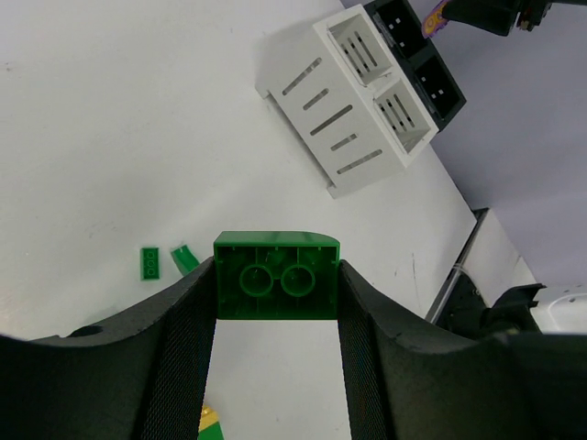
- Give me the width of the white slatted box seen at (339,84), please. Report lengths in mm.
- 149 mm
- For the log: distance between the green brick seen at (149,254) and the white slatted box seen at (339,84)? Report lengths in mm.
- 272 mm
